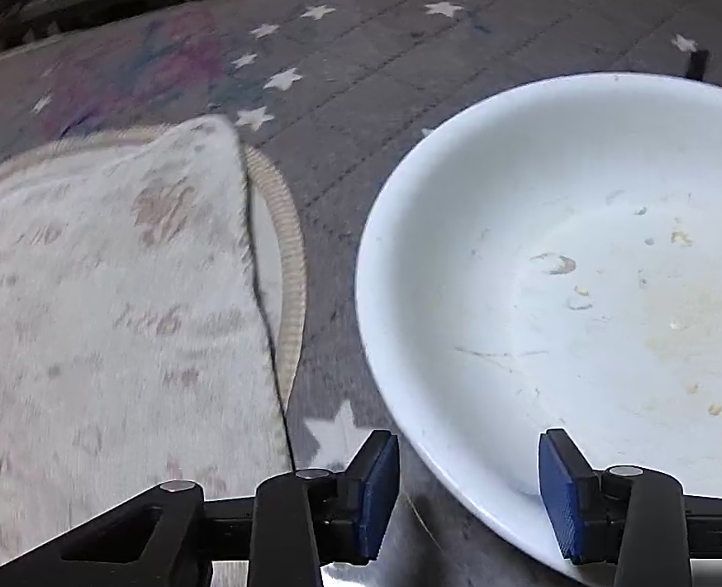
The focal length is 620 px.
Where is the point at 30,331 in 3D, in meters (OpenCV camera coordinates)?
(-0.161, 0.017, 0.269)

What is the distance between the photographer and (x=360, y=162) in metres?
0.305

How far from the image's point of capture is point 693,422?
18.5cm

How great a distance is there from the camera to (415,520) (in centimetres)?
18.8

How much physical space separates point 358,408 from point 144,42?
14.51 inches

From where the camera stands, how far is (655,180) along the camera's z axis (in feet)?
0.809

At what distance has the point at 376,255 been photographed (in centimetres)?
20.0

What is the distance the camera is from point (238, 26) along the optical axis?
1.417 ft

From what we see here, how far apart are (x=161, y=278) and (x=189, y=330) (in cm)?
3.7

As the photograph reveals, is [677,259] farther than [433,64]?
No

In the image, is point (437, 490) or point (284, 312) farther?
point (284, 312)

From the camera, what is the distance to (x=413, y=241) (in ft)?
0.698

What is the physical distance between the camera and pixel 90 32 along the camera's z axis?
1.588 ft

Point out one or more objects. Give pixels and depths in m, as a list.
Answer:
- bowl [671, 301]: 0.218 m

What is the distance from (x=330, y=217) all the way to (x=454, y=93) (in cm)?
11.5

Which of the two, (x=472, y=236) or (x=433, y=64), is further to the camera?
(x=433, y=64)

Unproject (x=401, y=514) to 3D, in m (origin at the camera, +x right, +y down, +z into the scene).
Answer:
(0.011, 0.071, 0.190)

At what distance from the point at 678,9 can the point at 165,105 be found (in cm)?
37.6
